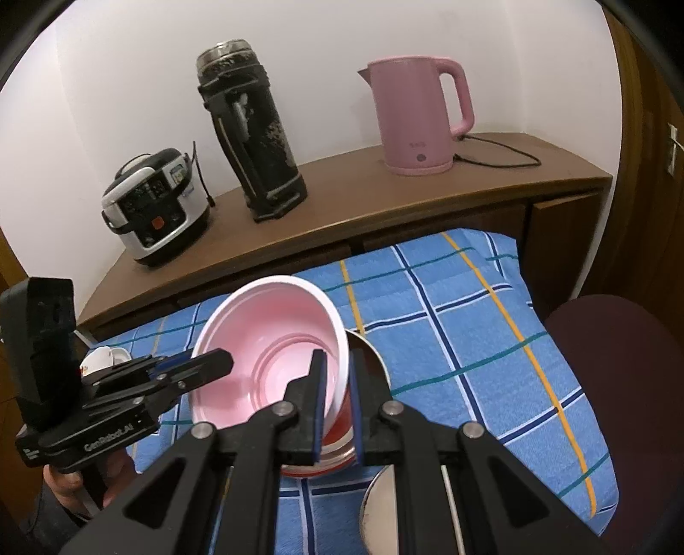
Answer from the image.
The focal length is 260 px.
Of the point at (137,159) and the point at (530,399), the one in front from the camera's view is the point at (530,399).
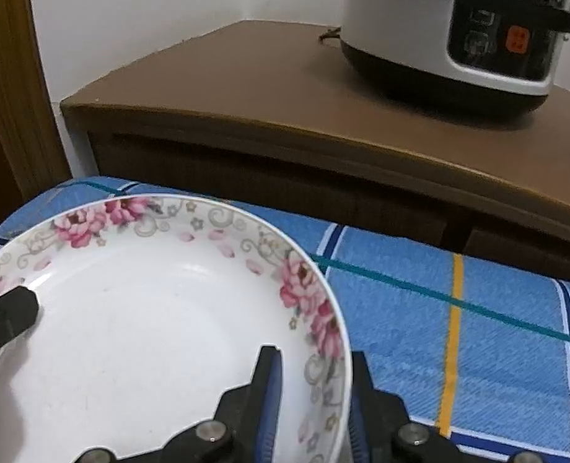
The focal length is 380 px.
Of the point at (403,148) and the point at (430,359), the one in front from the camera's view is the point at (430,359).
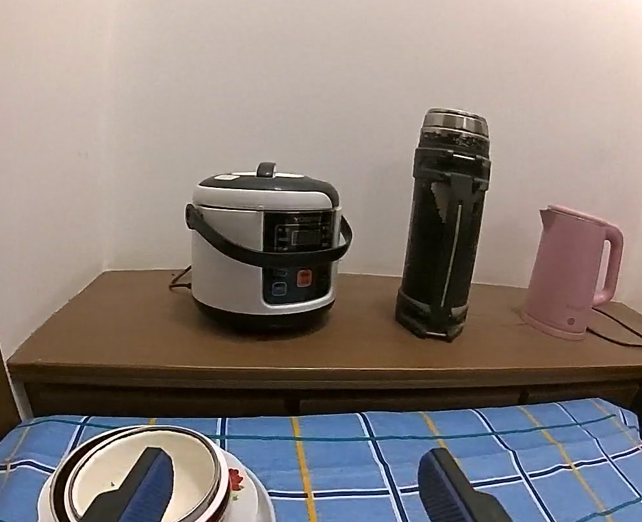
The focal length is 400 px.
Of the point at (73,335) and the point at (32,478), the one in front from the camera's view is the point at (32,478).
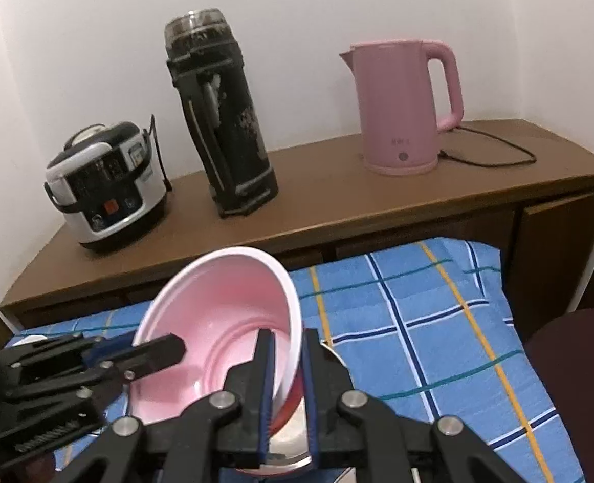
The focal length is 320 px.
Of the point at (412,227) and the point at (385,35), the one in front from the camera's view is the point at (412,227).
